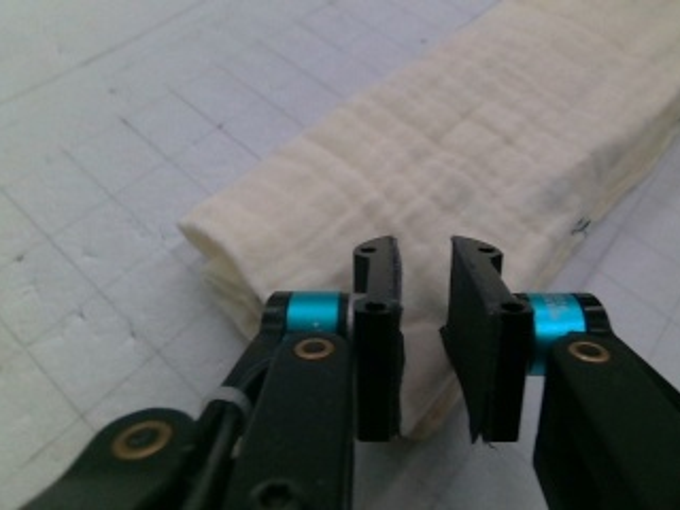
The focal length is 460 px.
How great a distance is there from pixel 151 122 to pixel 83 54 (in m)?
0.04

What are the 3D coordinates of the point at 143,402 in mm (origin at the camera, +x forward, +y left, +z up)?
(110, 45, -34)

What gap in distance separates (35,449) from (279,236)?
0.07 metres

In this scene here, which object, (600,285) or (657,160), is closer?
(600,285)

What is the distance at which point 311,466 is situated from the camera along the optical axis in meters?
0.05

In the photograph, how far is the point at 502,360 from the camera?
72 mm

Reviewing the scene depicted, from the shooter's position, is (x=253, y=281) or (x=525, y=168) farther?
(x=525, y=168)

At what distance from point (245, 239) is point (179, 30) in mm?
118

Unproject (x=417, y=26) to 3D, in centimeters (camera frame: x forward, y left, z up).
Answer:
(19.1, -3.3, 9.6)

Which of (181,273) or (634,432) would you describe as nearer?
(634,432)

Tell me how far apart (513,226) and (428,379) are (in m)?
0.05

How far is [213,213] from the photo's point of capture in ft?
0.35

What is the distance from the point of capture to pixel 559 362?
6.3 cm

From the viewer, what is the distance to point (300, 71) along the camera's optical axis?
6.76 inches

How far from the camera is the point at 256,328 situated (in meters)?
0.10

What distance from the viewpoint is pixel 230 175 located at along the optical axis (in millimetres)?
145

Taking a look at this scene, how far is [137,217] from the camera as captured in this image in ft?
0.45

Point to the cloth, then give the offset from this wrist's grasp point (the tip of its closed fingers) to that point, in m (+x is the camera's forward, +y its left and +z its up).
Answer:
(481, 160), offset (0.017, -0.021, 0.035)
